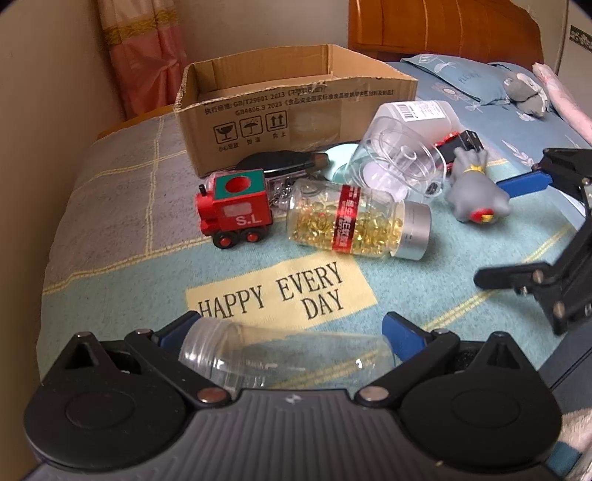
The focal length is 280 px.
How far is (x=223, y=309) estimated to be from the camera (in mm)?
171

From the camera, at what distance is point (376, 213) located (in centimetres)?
16.2

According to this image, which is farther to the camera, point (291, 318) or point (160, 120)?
point (160, 120)

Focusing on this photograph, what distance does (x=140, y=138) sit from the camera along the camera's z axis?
328mm

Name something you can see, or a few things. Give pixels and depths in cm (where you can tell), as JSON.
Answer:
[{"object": "glass bowl", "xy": [400, 162]}, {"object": "blue pillow", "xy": [462, 79], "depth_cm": 71.6}, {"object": "pink curtain", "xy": [144, 55], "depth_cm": 55.2}, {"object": "red toy train", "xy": [234, 212], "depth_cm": 17.5}, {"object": "grey toy", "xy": [475, 192], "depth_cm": 18.4}, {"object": "open cardboard box", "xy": [296, 110], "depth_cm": 23.2}]

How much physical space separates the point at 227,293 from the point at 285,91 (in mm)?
175

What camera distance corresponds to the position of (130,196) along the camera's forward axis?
9.74 inches

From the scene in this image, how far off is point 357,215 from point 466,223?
0.405 feet

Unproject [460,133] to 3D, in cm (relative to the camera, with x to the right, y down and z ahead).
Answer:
(16.2, -11.1, 21.3)

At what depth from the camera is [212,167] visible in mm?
250

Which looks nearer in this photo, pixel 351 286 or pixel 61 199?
pixel 351 286

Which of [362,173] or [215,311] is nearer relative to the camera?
[215,311]

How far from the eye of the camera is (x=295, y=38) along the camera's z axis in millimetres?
925

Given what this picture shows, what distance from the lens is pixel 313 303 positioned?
0.561ft

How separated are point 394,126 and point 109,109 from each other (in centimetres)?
76.3

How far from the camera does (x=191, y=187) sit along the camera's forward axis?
0.250m

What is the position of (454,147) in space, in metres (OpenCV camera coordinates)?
(0.151, -0.095, 0.212)
